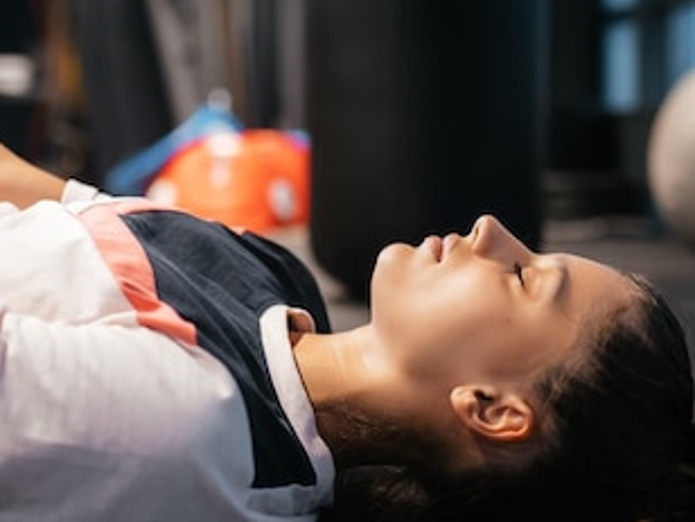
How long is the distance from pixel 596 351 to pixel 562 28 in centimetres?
491

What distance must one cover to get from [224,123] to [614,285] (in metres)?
3.23

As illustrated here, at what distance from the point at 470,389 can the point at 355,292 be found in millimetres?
1443

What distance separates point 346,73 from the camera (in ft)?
7.77

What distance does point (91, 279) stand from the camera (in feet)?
3.45

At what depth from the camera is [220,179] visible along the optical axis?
3757 millimetres

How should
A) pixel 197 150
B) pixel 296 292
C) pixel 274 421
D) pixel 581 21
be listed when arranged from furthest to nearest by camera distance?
pixel 581 21, pixel 197 150, pixel 296 292, pixel 274 421

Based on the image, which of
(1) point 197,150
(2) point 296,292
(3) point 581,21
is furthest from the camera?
(3) point 581,21

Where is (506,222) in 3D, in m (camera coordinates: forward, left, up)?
(2.37, -0.31, 0.07)

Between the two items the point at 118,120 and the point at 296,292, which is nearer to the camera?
the point at 296,292

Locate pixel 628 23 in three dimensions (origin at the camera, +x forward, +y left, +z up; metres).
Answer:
(5.51, -1.29, 1.09)

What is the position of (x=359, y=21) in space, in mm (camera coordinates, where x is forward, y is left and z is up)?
(2346, -24, 459)

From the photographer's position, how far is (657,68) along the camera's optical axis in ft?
16.7

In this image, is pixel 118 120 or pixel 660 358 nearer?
pixel 660 358

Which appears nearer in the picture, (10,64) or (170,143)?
(170,143)

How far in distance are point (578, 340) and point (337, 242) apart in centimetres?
141

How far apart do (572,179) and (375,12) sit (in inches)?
110

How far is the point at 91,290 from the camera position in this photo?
1.04m

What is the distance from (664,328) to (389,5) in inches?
54.2

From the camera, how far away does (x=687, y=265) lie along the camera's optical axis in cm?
333

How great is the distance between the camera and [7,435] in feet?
2.93

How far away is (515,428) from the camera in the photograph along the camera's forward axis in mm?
1033

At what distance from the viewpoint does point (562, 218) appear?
15.6 ft
